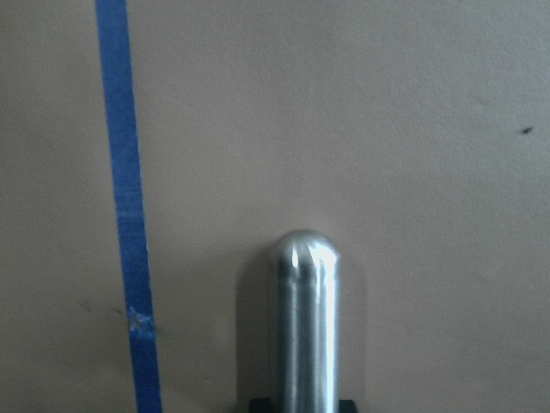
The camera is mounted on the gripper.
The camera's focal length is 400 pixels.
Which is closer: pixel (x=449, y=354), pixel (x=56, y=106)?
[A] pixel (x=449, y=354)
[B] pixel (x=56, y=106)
B

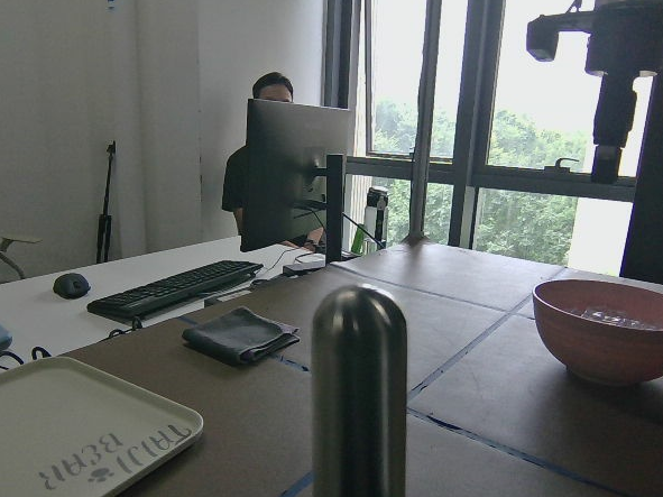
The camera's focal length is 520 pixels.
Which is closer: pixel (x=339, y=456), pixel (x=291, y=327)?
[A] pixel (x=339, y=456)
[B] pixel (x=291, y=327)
A

